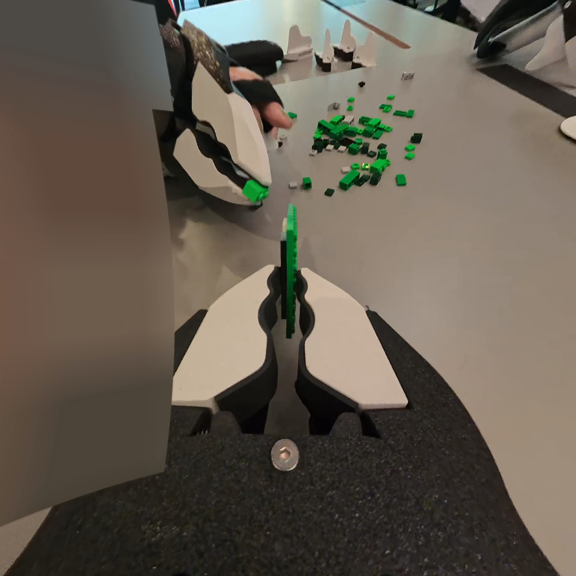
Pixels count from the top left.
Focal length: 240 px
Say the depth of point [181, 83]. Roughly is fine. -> 17 centimeters
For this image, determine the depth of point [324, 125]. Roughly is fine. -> 31 centimeters
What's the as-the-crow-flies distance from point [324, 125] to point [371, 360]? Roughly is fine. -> 34 centimeters
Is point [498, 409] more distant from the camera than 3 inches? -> yes
